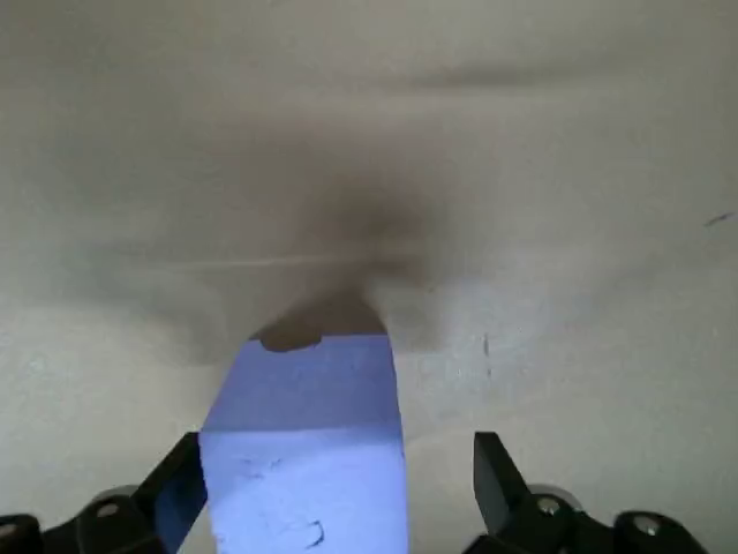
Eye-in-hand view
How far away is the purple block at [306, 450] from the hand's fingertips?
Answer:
3.7 cm in a straight line.
